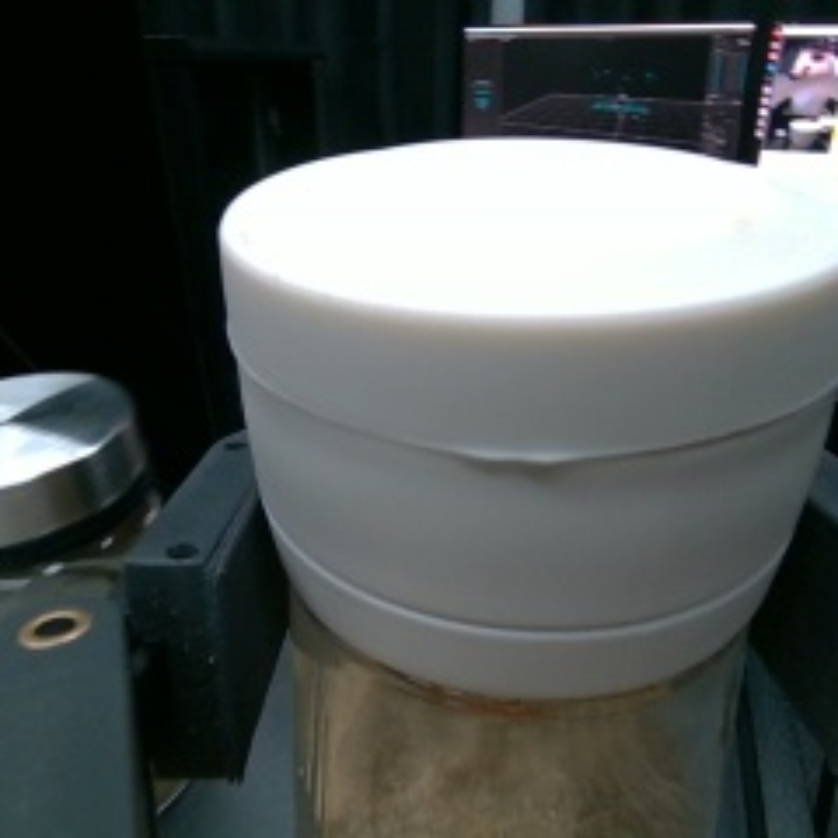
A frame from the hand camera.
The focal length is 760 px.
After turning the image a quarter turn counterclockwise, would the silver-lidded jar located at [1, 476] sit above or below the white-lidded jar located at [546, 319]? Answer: below
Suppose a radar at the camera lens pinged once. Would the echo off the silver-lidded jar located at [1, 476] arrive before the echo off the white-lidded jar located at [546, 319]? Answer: no
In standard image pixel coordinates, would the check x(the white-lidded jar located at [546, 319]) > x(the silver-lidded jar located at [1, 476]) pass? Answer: yes
